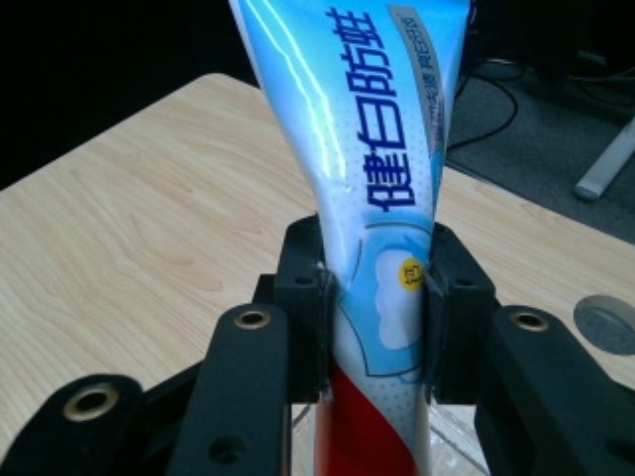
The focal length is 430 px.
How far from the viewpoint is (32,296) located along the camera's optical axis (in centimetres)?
37.3

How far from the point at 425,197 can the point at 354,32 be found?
3.6 cm

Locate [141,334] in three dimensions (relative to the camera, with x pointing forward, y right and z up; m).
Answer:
(0.337, -0.136, -0.075)

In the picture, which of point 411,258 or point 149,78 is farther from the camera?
point 149,78

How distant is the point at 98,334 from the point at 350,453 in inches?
12.38

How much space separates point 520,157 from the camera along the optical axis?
1.327 metres

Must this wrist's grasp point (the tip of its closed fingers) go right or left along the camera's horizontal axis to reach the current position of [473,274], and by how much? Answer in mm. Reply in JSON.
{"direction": "right", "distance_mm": 17}

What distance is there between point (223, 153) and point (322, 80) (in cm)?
41.0

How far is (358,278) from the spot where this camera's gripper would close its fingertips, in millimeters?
29

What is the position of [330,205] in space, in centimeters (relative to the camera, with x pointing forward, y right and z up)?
(8.4, 0.3, 0.6)

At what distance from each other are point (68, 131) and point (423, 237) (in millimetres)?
757

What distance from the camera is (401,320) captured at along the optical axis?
8.3cm

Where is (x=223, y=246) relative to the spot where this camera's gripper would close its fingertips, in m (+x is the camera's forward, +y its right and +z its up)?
(0.275, -0.096, -0.001)

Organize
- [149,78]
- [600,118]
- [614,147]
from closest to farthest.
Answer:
[149,78] → [614,147] → [600,118]

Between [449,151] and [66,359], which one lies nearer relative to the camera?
[66,359]

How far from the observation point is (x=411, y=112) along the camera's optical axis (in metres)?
0.086

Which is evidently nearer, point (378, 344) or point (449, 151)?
point (378, 344)

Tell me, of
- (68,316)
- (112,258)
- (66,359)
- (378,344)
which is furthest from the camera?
(112,258)

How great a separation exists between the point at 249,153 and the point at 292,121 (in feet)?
1.303

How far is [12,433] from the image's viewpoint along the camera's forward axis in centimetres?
29.9

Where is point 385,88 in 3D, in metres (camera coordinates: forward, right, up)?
(0.086, 0.014, 0.030)

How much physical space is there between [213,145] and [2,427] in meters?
0.314

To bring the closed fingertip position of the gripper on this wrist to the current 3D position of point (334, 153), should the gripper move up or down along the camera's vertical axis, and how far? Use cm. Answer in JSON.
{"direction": "up", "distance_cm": 2.3}

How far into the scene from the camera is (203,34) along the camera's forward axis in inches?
32.45

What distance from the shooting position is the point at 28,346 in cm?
34.2

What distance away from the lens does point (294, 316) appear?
7.9 centimetres

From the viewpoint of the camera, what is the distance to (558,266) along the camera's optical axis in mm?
338
